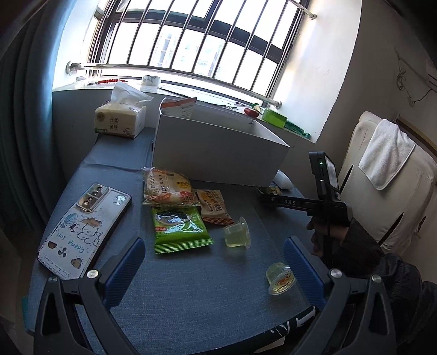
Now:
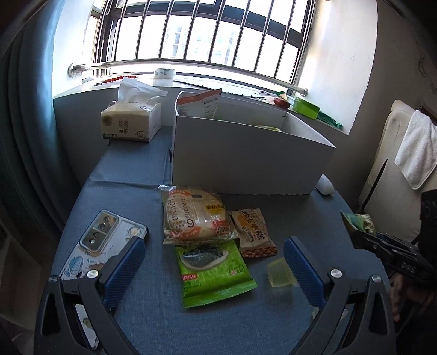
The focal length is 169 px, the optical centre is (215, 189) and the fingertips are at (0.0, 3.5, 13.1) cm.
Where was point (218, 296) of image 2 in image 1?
[182, 247]
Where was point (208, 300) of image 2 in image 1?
[174, 249]
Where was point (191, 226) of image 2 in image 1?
[165, 192]
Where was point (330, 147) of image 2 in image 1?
[285, 147]
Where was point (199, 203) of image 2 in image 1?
[172, 179]
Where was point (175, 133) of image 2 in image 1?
[158, 128]
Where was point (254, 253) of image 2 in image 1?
[213, 220]
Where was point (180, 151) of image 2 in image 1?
[160, 142]
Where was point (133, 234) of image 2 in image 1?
[120, 200]
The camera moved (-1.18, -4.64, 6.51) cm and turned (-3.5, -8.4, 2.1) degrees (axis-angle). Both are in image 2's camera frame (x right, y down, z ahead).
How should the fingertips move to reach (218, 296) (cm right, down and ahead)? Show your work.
In image 1: (182, 247)
Lens distortion: too large to triangulate
Depth by eye: about 14.3 cm
Right of the camera: about 0.3 cm
Down from the camera: about 10.7 cm
Offset = (right, down, depth) - fingertips = (0.3, 10.7, 14.3) - (0.0, 3.5, 13.1) = (0.3, 7.2, 1.2) cm
Between the fingers? no
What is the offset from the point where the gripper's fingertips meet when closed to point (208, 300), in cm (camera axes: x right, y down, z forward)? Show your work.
In image 1: (174, 249)
Lens distortion: too large to triangulate
Depth by eye: about 13.9 cm
Right of the camera: about -0.6 cm
Down from the camera: about 10.9 cm
Offset = (right, down, depth) - fingertips = (-0.6, 10.9, 13.9) - (0.0, 3.5, 13.1) = (-0.6, 7.4, 0.8) cm
Between the fingers? no
